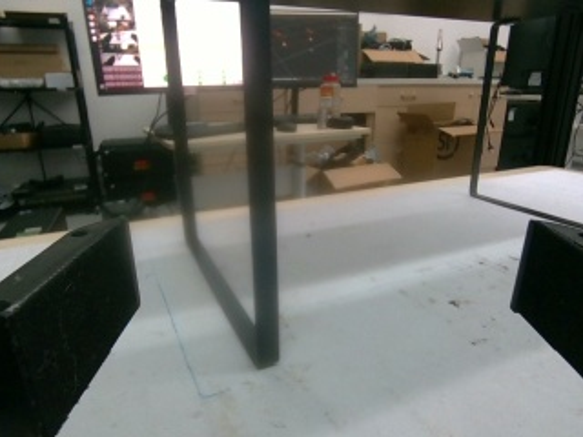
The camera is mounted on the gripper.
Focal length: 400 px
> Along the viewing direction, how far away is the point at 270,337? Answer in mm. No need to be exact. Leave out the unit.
195
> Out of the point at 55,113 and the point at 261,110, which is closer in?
point at 261,110
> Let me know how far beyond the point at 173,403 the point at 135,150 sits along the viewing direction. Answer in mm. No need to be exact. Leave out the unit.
1996
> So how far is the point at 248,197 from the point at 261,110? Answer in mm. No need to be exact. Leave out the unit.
38
